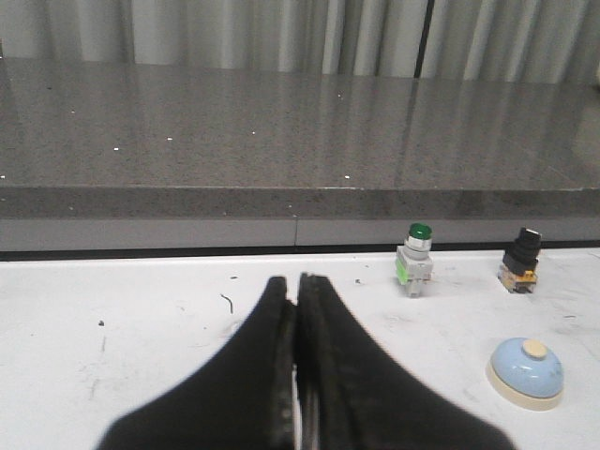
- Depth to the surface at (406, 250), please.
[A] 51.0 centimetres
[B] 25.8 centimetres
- A
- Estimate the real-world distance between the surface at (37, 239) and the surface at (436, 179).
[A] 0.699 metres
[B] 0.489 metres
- B
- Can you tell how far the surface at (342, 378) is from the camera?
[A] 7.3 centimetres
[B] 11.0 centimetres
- A
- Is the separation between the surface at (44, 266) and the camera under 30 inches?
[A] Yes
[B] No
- A
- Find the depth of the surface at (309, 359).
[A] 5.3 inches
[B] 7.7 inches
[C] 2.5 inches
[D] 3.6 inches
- D
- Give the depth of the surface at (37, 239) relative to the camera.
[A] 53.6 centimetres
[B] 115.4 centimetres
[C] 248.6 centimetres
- A
